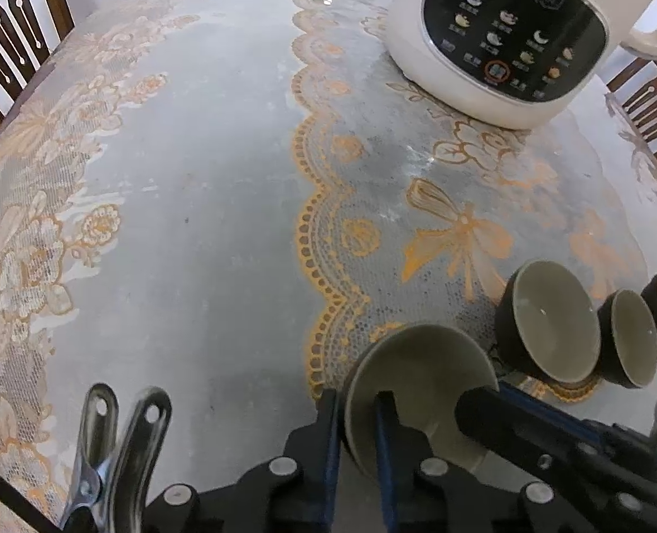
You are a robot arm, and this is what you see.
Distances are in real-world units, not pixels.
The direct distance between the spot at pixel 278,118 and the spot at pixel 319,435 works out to 17.0 cm.
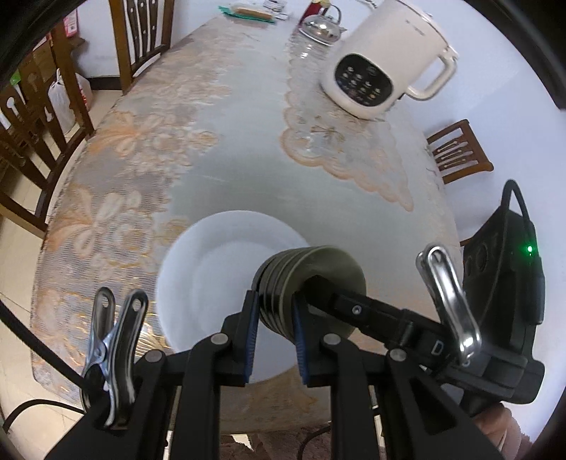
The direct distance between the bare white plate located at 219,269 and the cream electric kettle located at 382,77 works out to 40.7 cm.
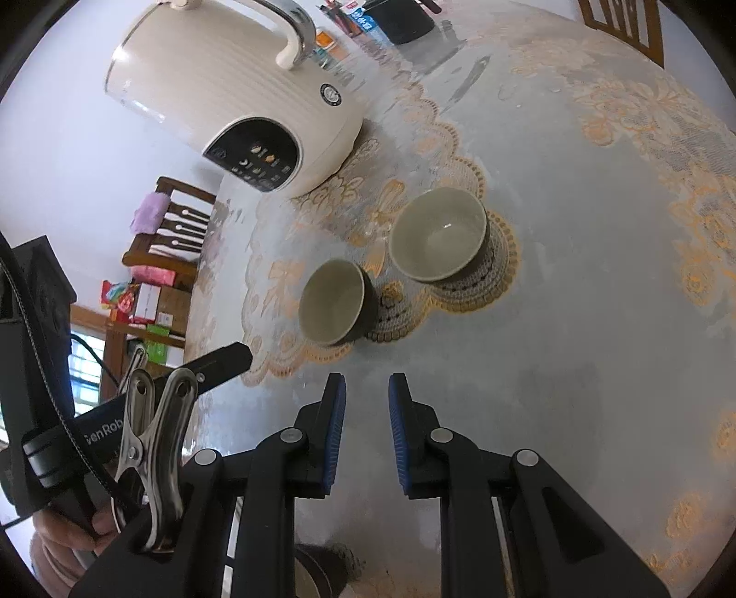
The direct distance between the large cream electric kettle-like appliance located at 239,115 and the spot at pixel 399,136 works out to 15.4 cm.
